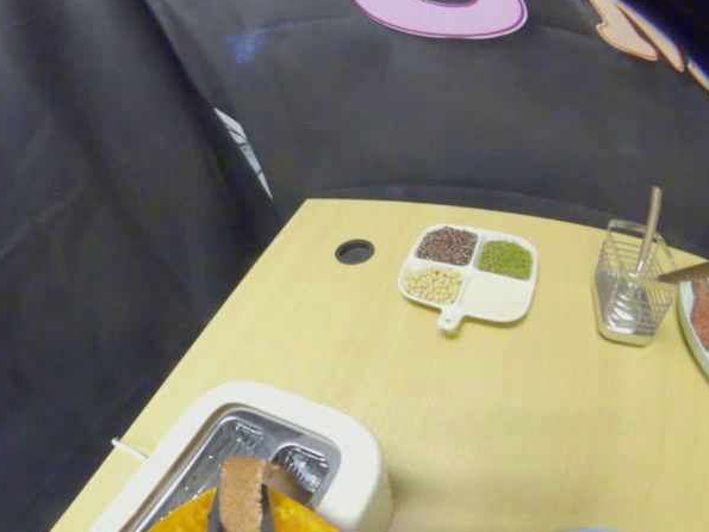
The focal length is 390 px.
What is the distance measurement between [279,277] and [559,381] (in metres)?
0.381

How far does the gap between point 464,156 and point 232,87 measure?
40.6cm

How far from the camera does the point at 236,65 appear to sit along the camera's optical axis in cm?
57.3

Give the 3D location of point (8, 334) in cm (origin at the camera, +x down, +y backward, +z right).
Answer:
(8.5, -37.8, -47.2)

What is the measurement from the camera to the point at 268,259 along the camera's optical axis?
57.4 cm

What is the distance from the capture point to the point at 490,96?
0.525m

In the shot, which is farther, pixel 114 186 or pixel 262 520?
pixel 114 186

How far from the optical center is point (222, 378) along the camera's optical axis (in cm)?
40.0

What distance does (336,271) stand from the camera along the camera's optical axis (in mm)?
520

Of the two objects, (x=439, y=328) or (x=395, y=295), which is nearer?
(x=439, y=328)

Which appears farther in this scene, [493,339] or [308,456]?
[493,339]

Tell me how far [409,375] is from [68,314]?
19.16 inches

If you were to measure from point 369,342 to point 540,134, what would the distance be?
18.39 inches

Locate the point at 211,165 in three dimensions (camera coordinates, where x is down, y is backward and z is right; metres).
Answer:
(-0.222, -0.666, -0.245)

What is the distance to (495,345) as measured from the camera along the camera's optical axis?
1.252 ft

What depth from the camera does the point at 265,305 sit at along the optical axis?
486 mm

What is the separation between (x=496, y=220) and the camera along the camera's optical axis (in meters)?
0.561
